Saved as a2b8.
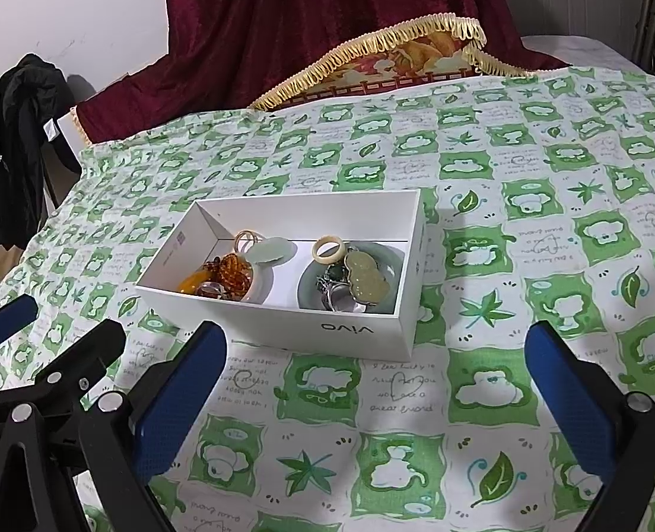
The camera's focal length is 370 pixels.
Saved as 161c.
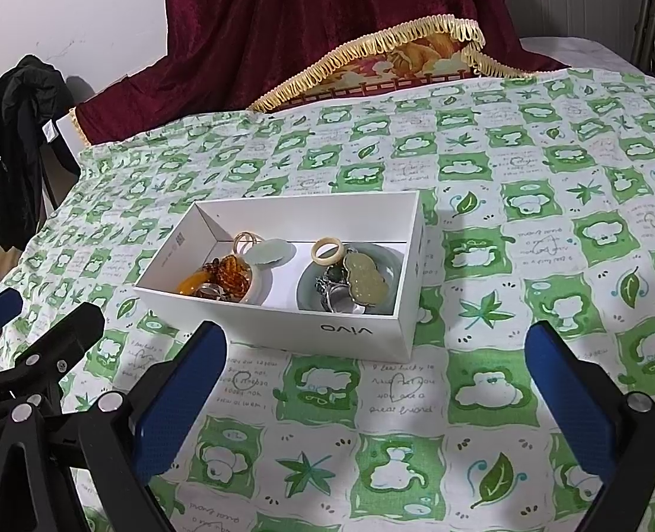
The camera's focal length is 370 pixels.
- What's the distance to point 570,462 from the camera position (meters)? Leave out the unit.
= 0.12
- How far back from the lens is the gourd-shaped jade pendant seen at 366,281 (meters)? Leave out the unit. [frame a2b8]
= 0.22
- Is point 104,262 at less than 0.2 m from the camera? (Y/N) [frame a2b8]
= N
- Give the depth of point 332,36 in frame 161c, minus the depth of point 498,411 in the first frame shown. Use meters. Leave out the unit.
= 0.25
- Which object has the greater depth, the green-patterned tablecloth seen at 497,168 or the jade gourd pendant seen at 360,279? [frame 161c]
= green-patterned tablecloth
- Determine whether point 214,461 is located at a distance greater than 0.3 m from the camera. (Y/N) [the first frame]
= N
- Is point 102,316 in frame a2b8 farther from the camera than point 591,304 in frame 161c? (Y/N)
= Y
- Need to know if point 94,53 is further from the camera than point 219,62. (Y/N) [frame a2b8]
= Y
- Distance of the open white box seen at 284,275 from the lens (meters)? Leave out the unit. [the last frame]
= 0.27
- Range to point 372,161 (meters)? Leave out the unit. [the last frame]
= 0.33
